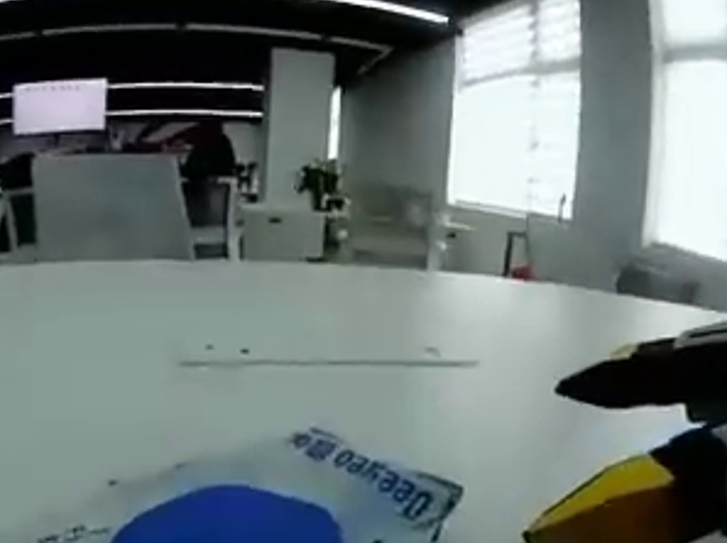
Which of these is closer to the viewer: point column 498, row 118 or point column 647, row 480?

point column 647, row 480

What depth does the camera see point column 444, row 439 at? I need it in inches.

approx. 13.7 inches

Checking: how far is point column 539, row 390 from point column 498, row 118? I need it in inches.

approx. 159.5 inches

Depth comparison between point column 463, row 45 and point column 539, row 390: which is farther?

point column 463, row 45

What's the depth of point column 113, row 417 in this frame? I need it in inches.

approx. 12.5 inches

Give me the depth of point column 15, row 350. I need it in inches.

approx. 16.5 inches

